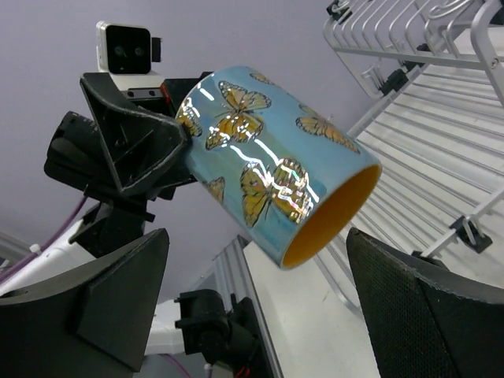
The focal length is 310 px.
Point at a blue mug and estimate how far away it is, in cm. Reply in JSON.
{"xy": [289, 176], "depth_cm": 15.4}
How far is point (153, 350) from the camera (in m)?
0.435
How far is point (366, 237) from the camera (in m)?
0.131
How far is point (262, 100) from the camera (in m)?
0.177
